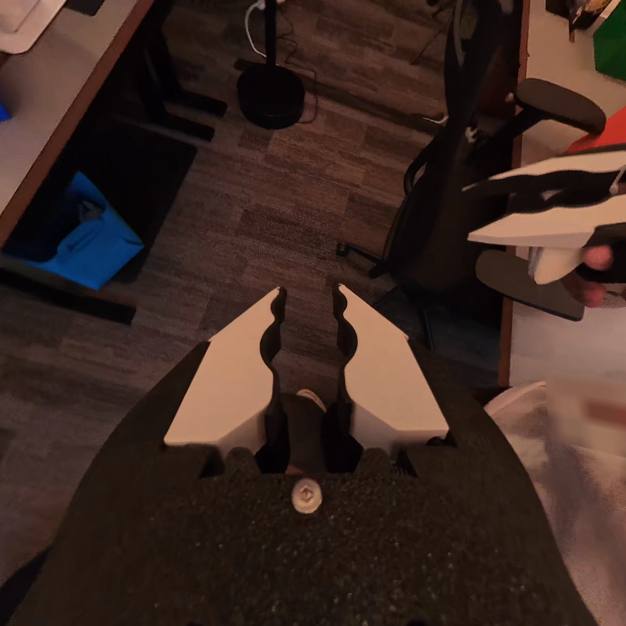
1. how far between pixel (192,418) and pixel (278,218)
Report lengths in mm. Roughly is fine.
About 1401 mm
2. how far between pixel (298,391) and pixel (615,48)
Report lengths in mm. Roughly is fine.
About 1624 mm
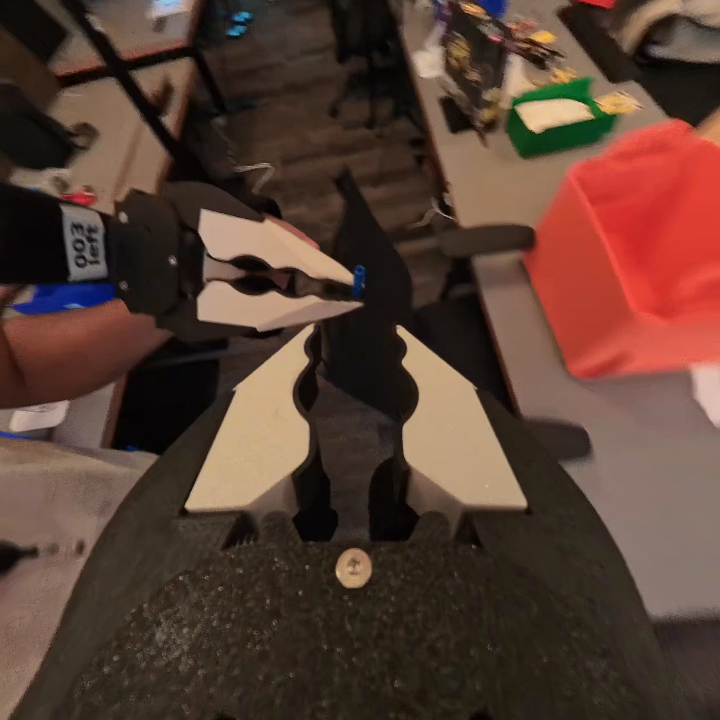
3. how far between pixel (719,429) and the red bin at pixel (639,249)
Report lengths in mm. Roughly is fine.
About 465 mm
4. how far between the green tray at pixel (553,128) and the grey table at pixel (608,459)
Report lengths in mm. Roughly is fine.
About 992 mm
